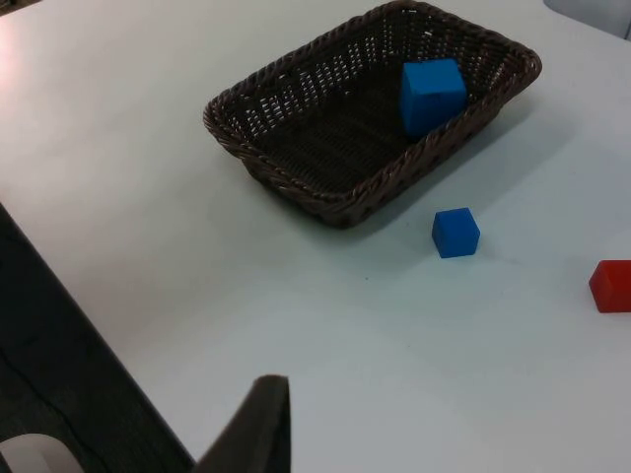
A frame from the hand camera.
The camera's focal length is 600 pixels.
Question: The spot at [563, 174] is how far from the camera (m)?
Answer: roughly 0.556 metres

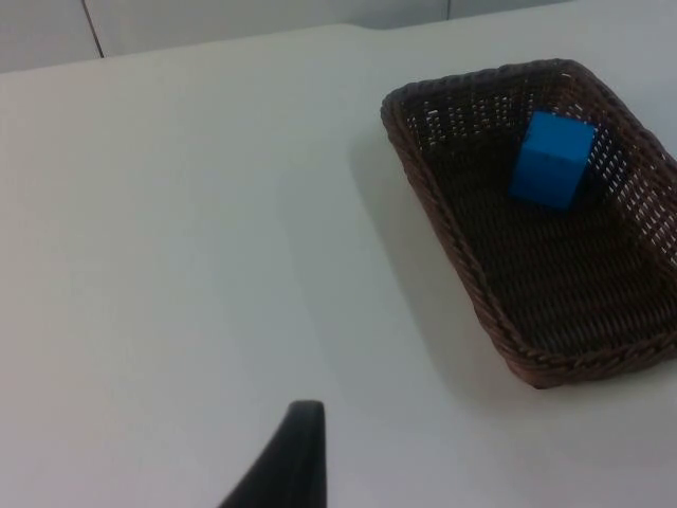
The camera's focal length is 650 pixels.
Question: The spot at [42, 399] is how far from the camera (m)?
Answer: roughly 0.428 metres

